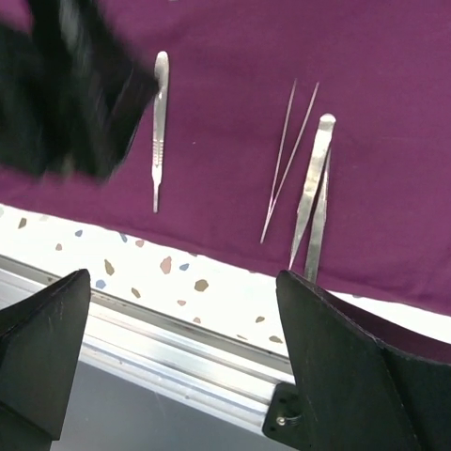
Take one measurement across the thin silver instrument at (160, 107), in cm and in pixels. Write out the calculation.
Actual span ≈ 13.5 cm
Endpoints: (157, 211), (162, 52)
Apparent span = sqrt((162 - 157)^2 + (211 - 52)^2) = 159 px
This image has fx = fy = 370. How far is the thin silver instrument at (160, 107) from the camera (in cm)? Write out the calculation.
Distance from the camera = focal length * actual span / apparent span = 370 * 13.5 / 159 = 31.4 cm
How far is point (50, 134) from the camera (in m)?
0.152
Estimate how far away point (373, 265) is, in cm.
29.3
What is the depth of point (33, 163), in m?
0.147
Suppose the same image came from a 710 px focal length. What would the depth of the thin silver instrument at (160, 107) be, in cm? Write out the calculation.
Distance from the camera = focal length * actual span / apparent span = 710 * 13.5 / 159 = 60.3 cm
